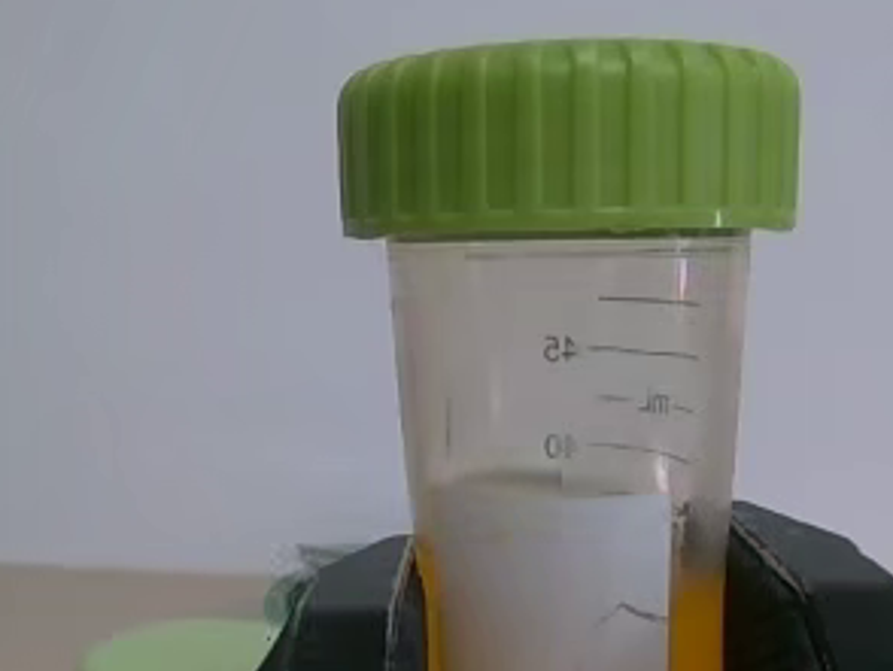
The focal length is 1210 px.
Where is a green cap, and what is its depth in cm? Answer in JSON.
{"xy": [548, 138], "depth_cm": 7.4}
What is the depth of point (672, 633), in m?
0.09
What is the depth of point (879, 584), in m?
0.08
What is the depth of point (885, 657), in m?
0.07
